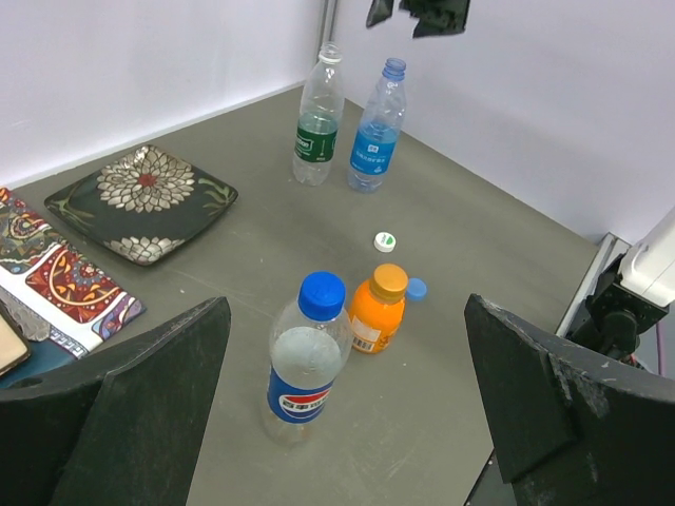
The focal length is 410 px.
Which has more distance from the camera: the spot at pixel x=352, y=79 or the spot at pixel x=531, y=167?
spot at pixel x=352, y=79
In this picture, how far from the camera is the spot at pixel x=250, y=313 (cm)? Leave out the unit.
51.8
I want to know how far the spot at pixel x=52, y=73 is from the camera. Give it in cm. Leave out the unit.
57.1
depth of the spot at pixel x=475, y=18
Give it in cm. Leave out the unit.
73.2
